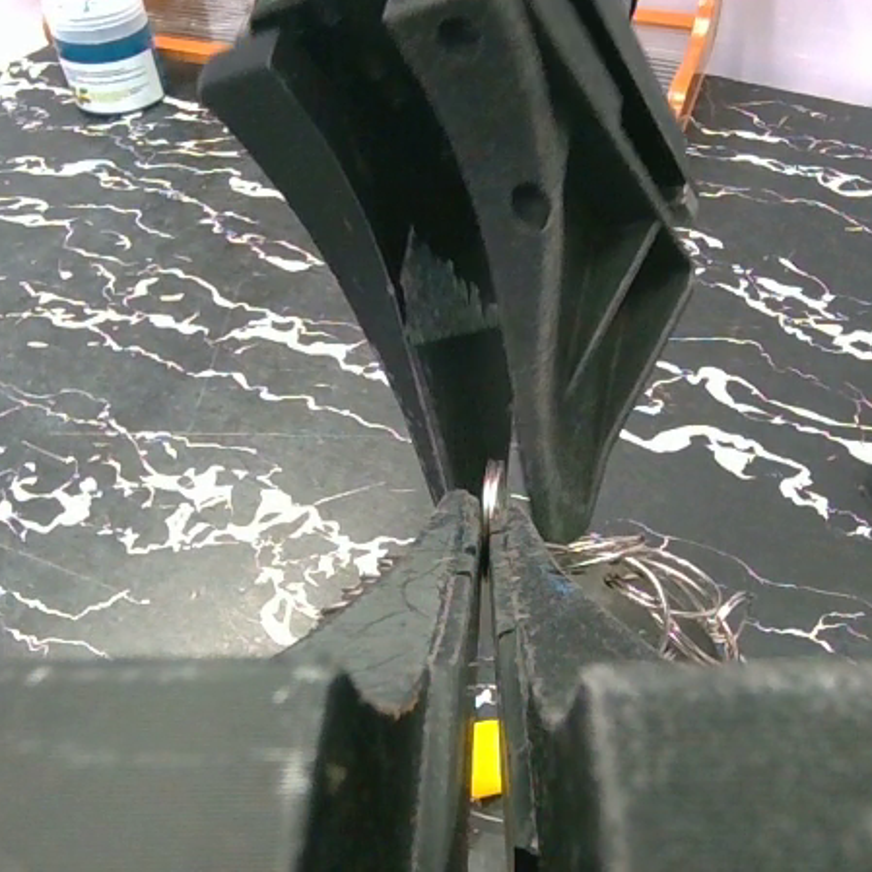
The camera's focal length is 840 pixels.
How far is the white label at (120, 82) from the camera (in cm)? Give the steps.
True span: about 6.0 cm
Edges: (72, 89), (160, 77)
Span in the image = sqrt((160 - 72)^2 + (89 - 77)^2) = 89 px
Depth = focal length * true span / span in the image = 840 * 6.0 / 89 = 56.6 cm
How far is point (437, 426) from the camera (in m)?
0.19
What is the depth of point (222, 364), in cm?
40.8
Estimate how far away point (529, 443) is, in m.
0.17
